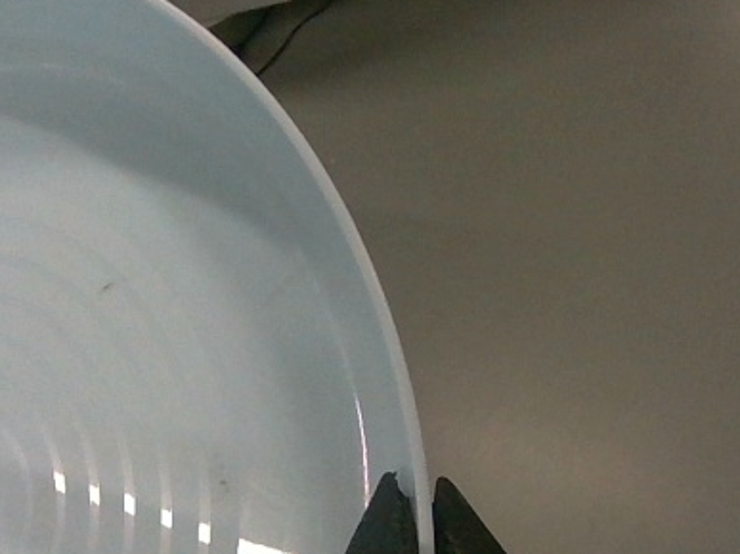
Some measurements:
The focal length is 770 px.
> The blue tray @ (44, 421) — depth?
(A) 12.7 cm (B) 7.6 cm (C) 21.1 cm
A
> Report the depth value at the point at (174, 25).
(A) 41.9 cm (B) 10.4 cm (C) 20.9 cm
B
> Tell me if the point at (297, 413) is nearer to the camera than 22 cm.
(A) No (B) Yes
B
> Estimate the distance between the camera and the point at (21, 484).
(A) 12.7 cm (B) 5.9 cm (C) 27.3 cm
A
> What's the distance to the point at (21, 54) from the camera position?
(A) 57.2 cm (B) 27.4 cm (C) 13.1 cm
C
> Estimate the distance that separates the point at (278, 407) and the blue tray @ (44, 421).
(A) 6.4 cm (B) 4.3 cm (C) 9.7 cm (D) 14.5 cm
B
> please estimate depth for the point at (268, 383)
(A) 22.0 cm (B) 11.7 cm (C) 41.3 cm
B
